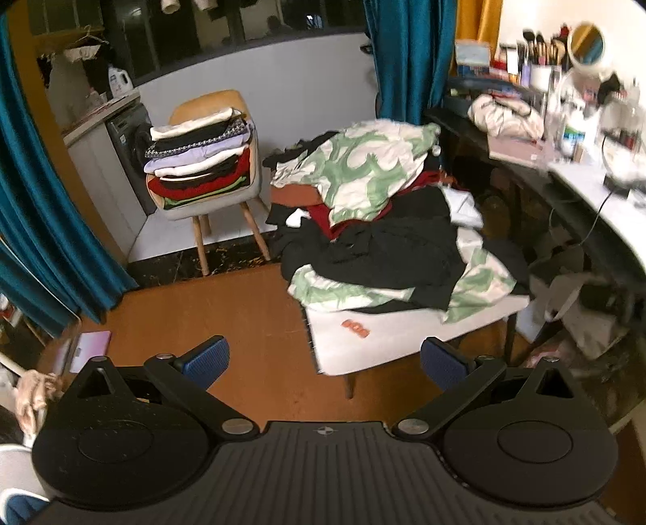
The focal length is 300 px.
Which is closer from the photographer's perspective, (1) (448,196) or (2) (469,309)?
(2) (469,309)

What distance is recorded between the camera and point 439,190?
28.85 inches

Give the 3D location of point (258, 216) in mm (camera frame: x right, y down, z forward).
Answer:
(-372, -294, 1673)

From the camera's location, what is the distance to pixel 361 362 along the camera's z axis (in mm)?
576

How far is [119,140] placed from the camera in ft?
5.294

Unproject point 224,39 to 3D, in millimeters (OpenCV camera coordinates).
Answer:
(-798, -1828, 1817)

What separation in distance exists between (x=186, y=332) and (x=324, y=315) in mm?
865

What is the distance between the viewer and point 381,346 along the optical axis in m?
0.579

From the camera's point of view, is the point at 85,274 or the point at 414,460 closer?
the point at 414,460

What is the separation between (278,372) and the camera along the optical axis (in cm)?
106.4

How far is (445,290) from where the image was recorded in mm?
587

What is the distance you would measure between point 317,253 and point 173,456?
66.6 cm

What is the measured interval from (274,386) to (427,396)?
0.538 metres

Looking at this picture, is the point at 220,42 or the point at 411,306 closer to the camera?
the point at 411,306

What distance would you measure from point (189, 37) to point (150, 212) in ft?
4.875

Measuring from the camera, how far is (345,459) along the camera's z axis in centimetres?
5.1

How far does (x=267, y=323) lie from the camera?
1.226 metres

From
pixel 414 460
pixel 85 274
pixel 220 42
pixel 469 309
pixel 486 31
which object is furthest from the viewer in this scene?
pixel 220 42

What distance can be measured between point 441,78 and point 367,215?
2.162ft

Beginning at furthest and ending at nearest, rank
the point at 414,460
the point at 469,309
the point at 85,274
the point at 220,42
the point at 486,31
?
the point at 220,42, the point at 85,274, the point at 486,31, the point at 469,309, the point at 414,460

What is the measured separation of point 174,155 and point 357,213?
0.864 meters

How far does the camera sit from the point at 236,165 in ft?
3.797

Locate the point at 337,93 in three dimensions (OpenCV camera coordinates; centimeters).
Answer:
(10.4, -143.6, 220.4)
